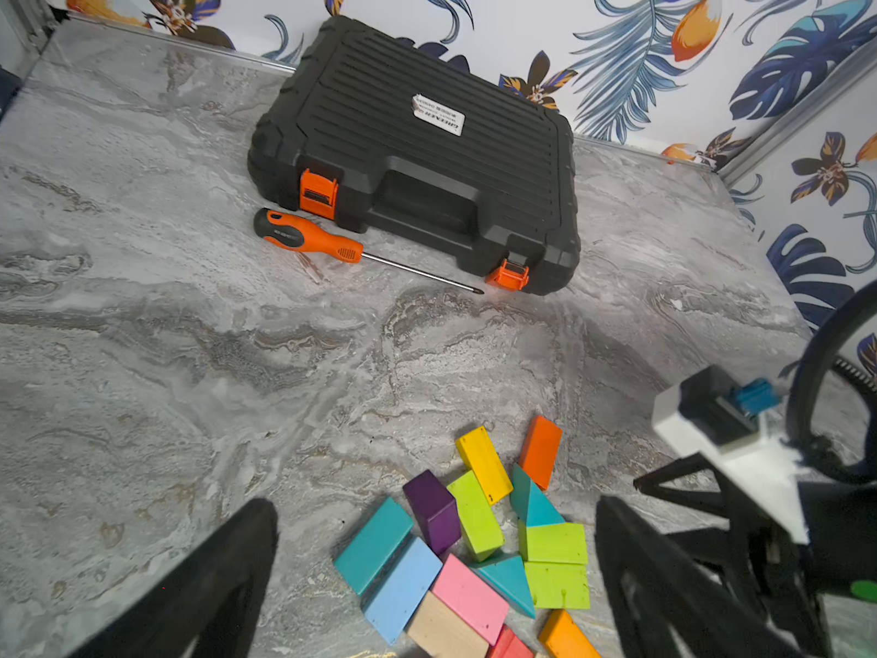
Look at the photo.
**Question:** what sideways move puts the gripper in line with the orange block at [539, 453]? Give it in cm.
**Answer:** That's 9.9cm to the right.

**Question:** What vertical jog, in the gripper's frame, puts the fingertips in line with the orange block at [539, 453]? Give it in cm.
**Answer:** The TCP, moving up or down in gripper coordinates to center on the orange block at [539, 453], needs to go 19.1cm down.

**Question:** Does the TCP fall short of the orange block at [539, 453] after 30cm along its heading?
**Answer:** No.

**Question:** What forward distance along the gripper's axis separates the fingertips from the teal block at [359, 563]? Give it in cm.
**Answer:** Estimated 10.6cm.

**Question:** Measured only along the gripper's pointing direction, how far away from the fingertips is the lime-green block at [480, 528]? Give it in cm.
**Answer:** About 14.2cm, forward only.

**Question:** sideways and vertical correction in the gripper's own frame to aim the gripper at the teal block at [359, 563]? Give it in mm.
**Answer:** The in-plane displacement from the gripper axis to the teal block at [359, 563] amounts to 59mm to the left and 197mm down.

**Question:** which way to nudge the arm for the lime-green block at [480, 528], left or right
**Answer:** Going by the photo, right.

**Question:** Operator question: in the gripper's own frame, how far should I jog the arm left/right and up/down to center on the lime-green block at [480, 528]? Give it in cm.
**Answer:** It's 3.7cm to the right and 21.2cm down in the gripper's frame.

